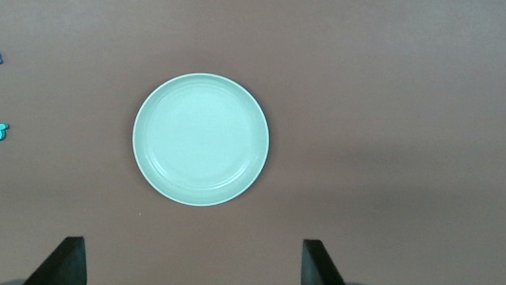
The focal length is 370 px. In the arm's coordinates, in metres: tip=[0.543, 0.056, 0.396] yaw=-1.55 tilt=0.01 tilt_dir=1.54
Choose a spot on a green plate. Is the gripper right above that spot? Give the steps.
Green plate: at (201, 139)
Where the gripper would land: (215, 122)
Offset right in the picture: about -0.022 m
Offset up in the picture: about -0.026 m
Picture right, in the arm's axes = (cos(yaw), sin(yaw)) = (cos(-1.55), sin(-1.55)) = (0.021, -1.000)
Picture up, in the arm's axes = (-sin(yaw), cos(yaw)) = (1.000, 0.021)
Move = offset right * picture right + offset up * picture up = -0.022 * (0.021, -1.000) + (-0.026) * (1.000, 0.021) = (-0.026, 0.021) m
New position = tip + move = (0.543, 0.056) + (-0.026, 0.021) = (0.517, 0.077) m
Length of the move = sqrt((-0.026)^2 + 0.021^2) = 0.033 m
Lined up (within 0.02 m)? 0.033 >= 0.02, so no
